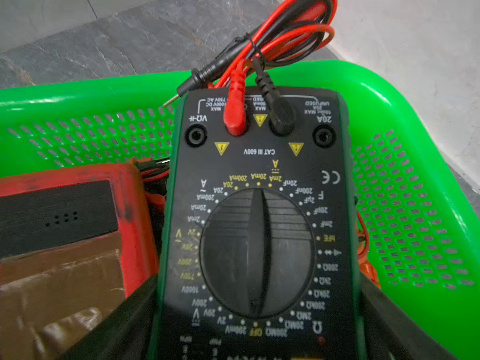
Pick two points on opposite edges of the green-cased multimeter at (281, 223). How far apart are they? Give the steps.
Physical span ~ 7.9 cm
Endpoints: (165, 223), (354, 223)
Apparent span = 354 - 165 = 189 px
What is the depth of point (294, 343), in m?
0.072
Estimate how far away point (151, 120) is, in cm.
16.1
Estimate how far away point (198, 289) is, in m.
0.079
